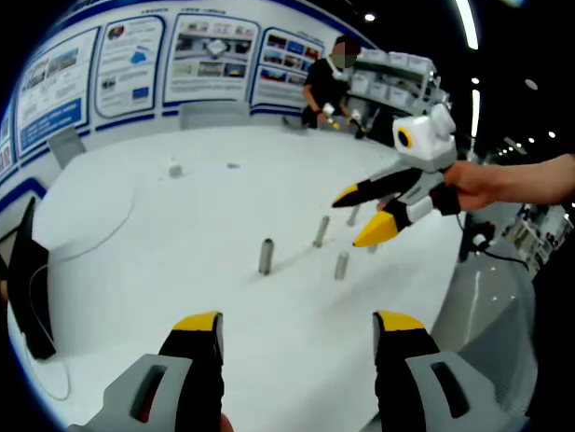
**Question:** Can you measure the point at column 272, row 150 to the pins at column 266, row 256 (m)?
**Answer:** Close to 0.571 metres.

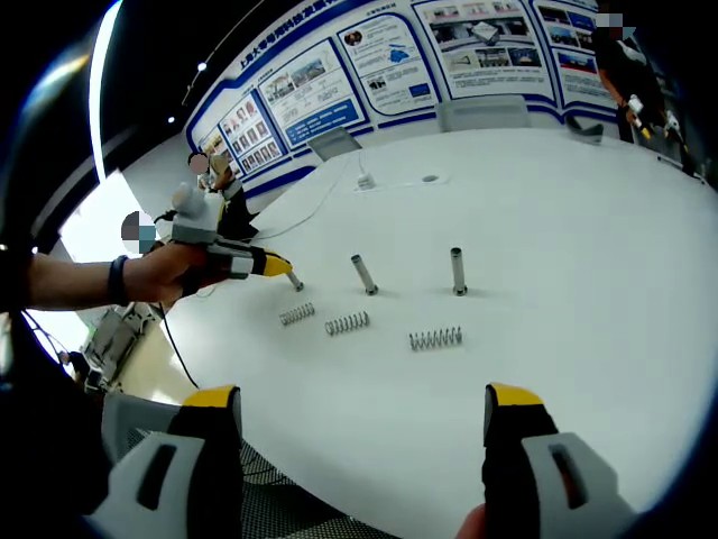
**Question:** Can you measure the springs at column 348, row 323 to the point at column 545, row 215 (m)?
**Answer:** Close to 0.344 metres.

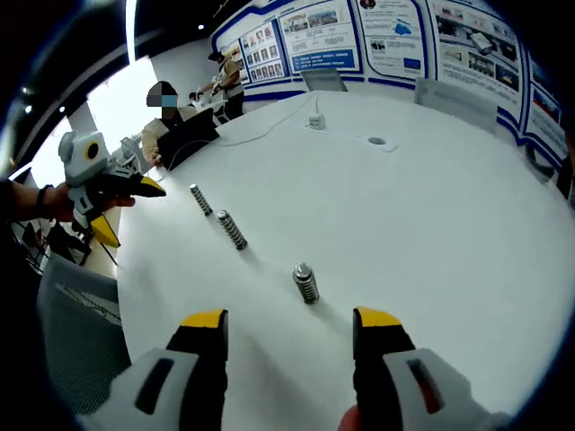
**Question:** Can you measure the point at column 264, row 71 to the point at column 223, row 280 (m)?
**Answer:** Close to 3.509 metres.

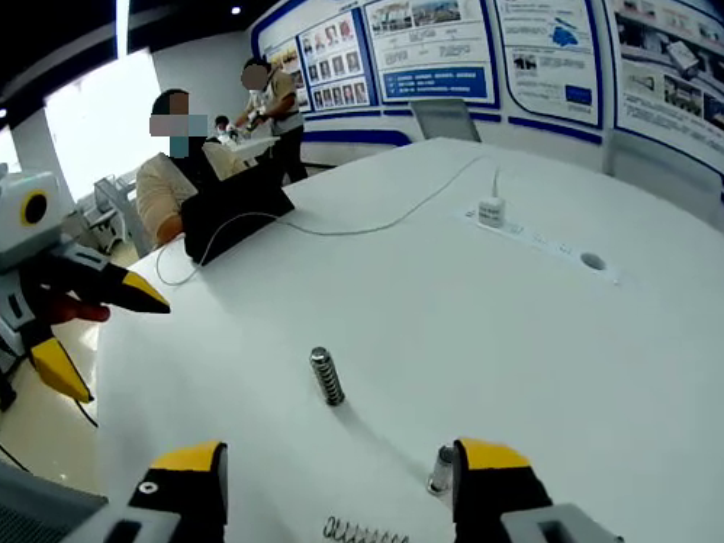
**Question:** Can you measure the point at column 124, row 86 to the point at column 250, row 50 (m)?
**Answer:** Close to 1.929 metres.

